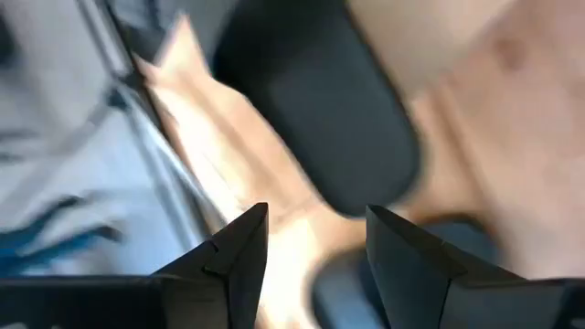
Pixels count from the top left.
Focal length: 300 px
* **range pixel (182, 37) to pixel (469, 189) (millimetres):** 457
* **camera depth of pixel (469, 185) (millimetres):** 312
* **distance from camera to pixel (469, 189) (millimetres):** 313
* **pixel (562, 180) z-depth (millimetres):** 273
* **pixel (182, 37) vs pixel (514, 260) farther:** pixel (182, 37)
